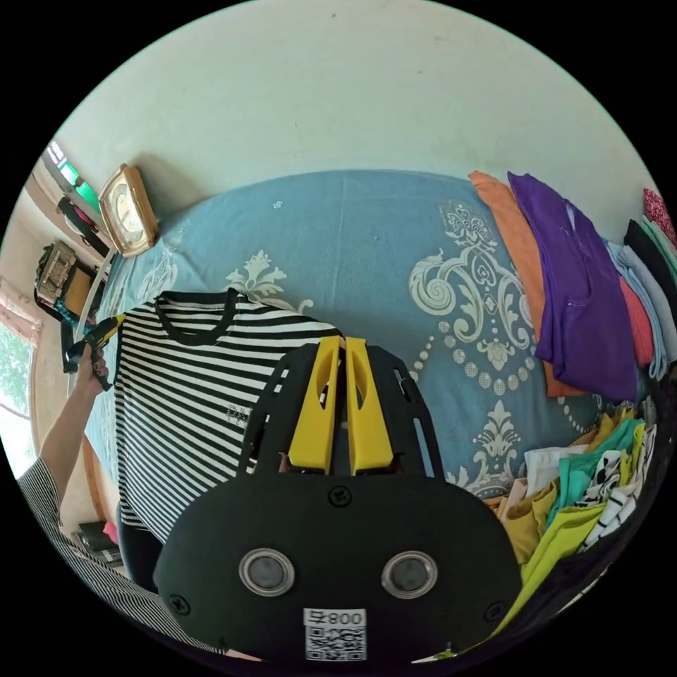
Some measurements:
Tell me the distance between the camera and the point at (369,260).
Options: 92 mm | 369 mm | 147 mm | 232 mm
369 mm
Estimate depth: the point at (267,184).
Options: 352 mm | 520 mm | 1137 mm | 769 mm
520 mm
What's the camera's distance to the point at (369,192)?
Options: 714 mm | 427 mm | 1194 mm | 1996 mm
427 mm
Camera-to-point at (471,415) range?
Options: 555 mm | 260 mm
260 mm
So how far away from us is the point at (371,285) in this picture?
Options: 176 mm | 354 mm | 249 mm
354 mm
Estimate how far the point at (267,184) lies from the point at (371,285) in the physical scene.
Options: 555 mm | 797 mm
555 mm
